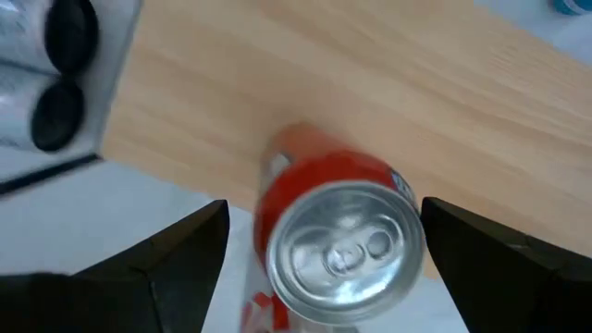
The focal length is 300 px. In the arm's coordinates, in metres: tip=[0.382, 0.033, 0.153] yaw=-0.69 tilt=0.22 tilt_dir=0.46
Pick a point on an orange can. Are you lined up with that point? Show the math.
Orange can: pixel (338, 235)
Spot straight below the gripper: (324, 217)
Gap right in the image: about 0.004 m
Gap up in the image: about -0.005 m
Image right, in the arm's axes = (cos(yaw), sin(yaw)) = (cos(-0.69), sin(-0.69)) = (0.771, -0.637)
Image up, in the arm's axes = (-sin(yaw), cos(yaw)) = (0.637, 0.771)
Move = gap right * image right + gap up * image up = 0.004 * (0.771, -0.637) + (-0.005) * (0.637, 0.771) = (0.000, -0.006) m
Goal = tip + move = (0.382, 0.033) + (0.000, -0.006) = (0.382, 0.027) m
Distance to move = sqrt(0.000^2 + (-0.006)^2) = 0.006 m
Lined up (within 0.02 m)? 0.006 < 0.02, so yes
